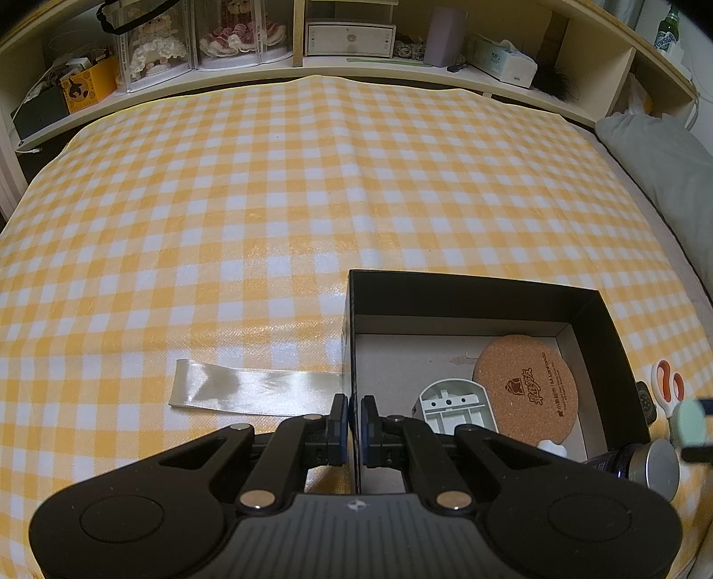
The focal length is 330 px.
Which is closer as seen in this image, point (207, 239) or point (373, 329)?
point (373, 329)

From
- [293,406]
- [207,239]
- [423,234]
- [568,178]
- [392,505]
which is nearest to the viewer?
[392,505]

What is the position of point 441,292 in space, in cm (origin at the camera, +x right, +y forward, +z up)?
(5.5, 20.8, 2.1)

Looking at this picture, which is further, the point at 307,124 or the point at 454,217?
the point at 307,124

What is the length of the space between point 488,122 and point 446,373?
422 mm

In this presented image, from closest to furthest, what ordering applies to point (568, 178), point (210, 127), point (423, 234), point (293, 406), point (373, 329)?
point (293, 406) < point (373, 329) < point (423, 234) < point (210, 127) < point (568, 178)

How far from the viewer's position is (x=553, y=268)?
298 mm

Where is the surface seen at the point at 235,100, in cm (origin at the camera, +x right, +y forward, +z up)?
(-17.7, 38.6, 33.2)

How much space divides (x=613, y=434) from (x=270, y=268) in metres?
0.297

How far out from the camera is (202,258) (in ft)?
0.833

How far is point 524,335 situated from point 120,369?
316mm

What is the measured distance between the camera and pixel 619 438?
0.173m

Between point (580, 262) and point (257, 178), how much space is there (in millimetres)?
361

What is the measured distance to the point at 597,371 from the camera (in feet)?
0.677

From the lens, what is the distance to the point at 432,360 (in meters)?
0.236

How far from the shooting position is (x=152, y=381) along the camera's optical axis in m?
0.200

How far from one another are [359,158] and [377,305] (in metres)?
0.213

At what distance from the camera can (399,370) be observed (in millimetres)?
230

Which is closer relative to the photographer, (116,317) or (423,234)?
(116,317)

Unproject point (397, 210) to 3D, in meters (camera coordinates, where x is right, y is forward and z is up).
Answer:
(0.040, 0.308, 0.111)

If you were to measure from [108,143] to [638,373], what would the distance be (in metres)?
0.723

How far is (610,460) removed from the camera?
0.446 feet

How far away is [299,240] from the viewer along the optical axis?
275mm
